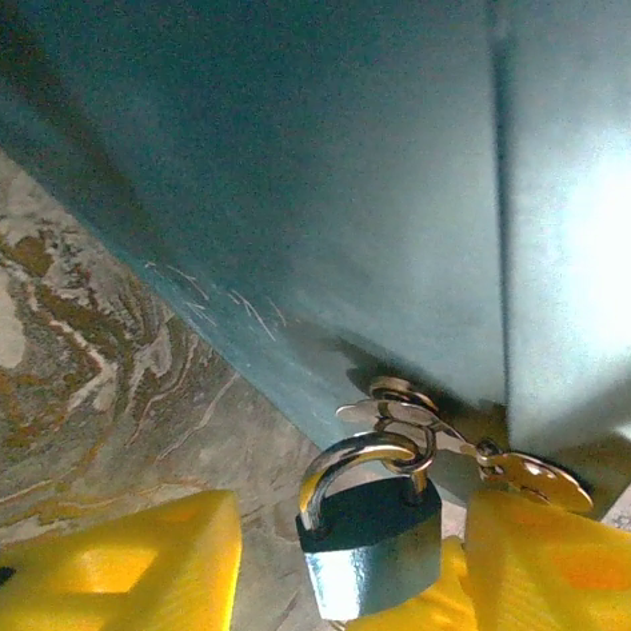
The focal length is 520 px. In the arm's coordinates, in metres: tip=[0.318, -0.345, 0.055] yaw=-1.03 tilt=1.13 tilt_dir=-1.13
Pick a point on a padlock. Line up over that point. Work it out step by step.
Padlock: at (371, 547)
Where the gripper would land: (189, 451)
Offset right in the image ≈ -0.007 m, ignoring height (the point only appears right of the landing spot because of the viewpoint)
Offset up in the image ≈ 0.003 m
Image right, in the arm's axes = (cos(yaw), sin(yaw)) = (cos(-1.03), sin(-1.03)) = (0.515, -0.857)
Image up, in the arm's axes = (-sin(yaw), cos(yaw)) = (0.857, 0.515)
Move = offset right · image right + offset up · image up = -0.007 · (0.515, -0.857) + 0.003 · (0.857, 0.515) = (-0.001, 0.008) m
Goal = tip + move = (0.318, -0.345) + (-0.001, 0.008) = (0.317, -0.337) m
Length of the move = √((-0.001)² + 0.008²) = 0.008 m
Lined up to begin with (within 0.02 m)? 0.008 < 0.02, so yes
